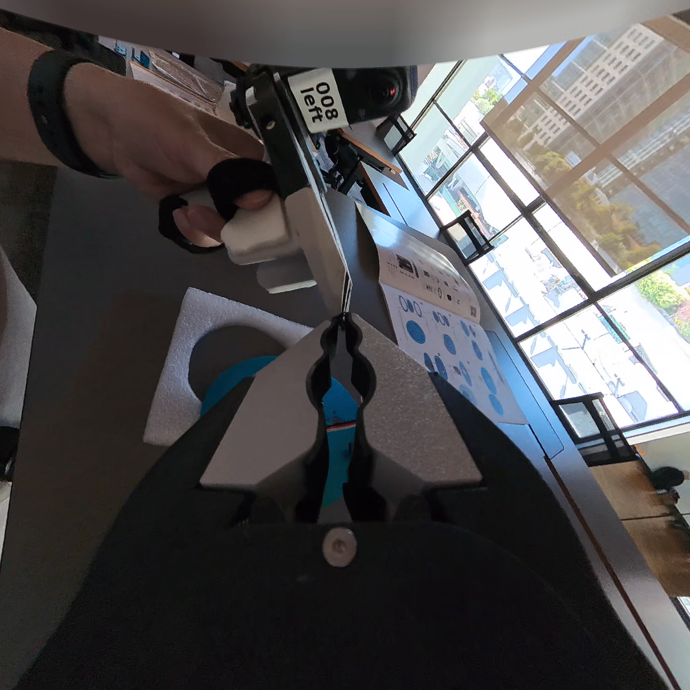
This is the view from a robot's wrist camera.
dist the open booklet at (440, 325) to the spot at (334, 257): 37.8 cm
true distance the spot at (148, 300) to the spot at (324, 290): 15.0 cm
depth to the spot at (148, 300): 21.3 cm
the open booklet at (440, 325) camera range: 48.6 cm
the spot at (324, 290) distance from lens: 14.5 cm
